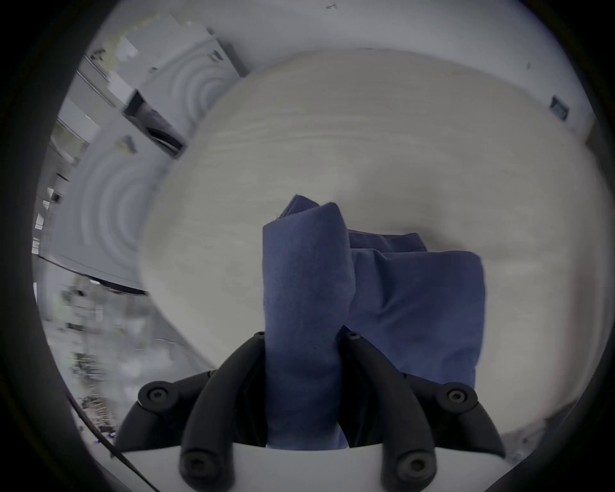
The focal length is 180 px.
- Need depth of the spot at pixel (174, 124) from the camera.
- 50.1 cm
- The spot at pixel (247, 95) is how far from the camera?
- 45.5 cm
- Tell me how far into the scene the spot at pixel (424, 266) sits, measured from the camera.
- 15.1 cm
